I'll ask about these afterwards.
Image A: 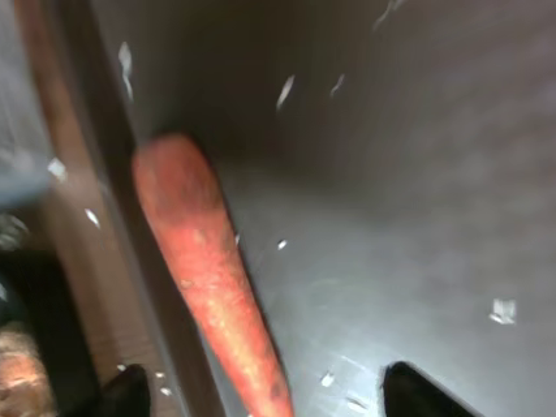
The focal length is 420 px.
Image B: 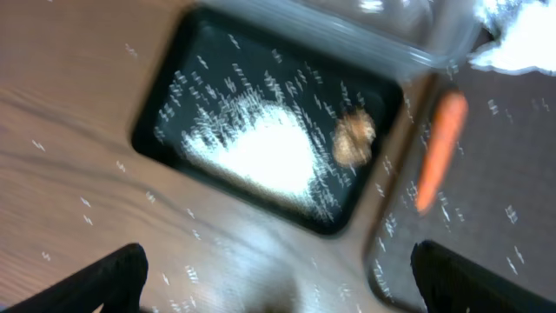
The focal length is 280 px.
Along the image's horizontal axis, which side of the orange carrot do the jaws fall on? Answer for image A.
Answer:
right
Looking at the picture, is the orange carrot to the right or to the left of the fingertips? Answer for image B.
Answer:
right
